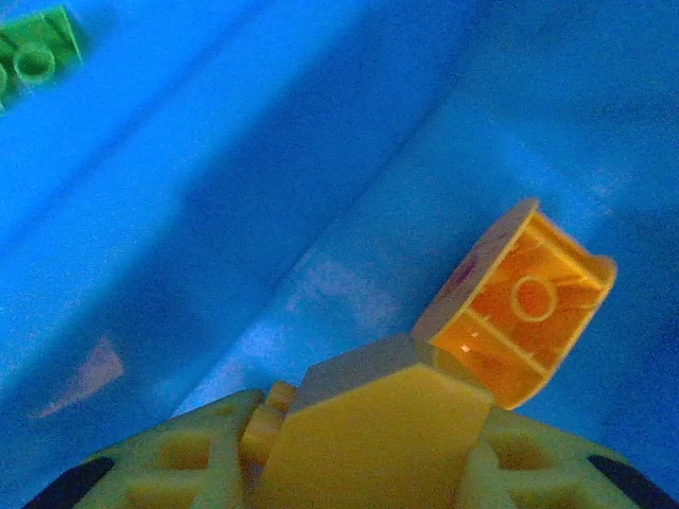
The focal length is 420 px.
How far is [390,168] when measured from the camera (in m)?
0.162

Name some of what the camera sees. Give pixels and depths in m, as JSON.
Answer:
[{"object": "orange brick", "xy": [520, 308], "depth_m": 0.121}]

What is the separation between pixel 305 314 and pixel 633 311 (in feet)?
0.422

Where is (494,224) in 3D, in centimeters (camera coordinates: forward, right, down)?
(15.1, 5.6, -1.3)

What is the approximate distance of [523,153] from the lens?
0.547 feet

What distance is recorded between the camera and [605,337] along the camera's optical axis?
16.0 cm

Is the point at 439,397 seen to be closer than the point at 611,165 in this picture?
Yes

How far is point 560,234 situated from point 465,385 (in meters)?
0.087

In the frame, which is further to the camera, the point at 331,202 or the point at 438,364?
the point at 331,202

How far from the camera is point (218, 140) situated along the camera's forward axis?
0.050 m

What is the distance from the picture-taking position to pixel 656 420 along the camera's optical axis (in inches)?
5.52

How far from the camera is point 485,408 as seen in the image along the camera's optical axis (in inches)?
2.52

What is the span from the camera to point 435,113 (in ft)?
0.544

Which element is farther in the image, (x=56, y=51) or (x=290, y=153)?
(x=56, y=51)

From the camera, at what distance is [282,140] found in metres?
0.063

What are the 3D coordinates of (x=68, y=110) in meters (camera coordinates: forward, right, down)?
(0.049, -0.032, -0.017)

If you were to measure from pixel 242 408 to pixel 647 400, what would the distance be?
0.147m

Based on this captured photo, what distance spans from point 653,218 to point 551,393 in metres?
0.075
